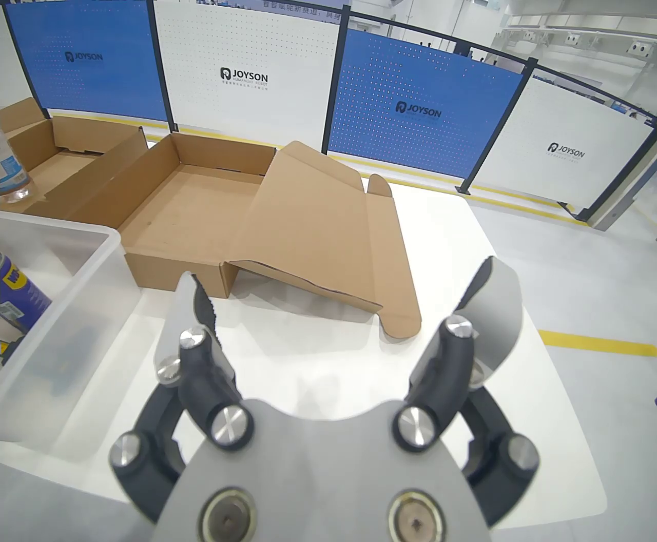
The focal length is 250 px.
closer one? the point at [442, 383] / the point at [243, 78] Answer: The point at [442, 383], I think.
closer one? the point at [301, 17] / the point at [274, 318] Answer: The point at [274, 318], I think.
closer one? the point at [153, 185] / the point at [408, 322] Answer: The point at [408, 322], I think.
